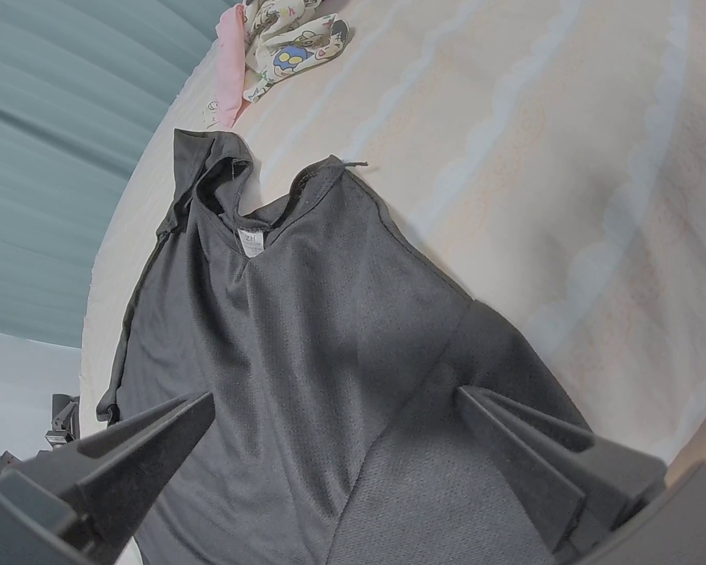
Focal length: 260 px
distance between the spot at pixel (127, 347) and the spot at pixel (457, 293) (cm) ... 47.8
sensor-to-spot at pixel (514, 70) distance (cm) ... 11.3
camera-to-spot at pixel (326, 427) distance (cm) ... 12.6
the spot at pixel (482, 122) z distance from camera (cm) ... 12.1
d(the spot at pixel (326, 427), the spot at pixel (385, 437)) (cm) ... 3.3
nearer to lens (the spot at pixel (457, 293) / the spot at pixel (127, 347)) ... spot at pixel (457, 293)
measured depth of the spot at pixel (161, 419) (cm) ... 6.4
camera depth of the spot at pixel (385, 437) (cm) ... 11.0
